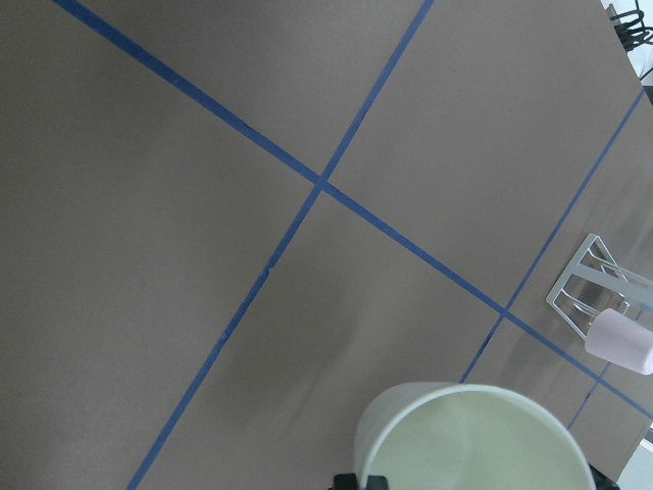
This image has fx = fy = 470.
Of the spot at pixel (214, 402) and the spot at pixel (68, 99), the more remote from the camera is the spot at pixel (214, 402).
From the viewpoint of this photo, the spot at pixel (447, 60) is 20.2 inches away.
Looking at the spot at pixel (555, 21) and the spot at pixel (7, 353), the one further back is the spot at pixel (555, 21).
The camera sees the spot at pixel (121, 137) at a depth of 14.9 inches.
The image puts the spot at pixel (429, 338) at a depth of 25.3 inches.
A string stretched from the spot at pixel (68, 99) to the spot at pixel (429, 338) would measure 19.6 inches.
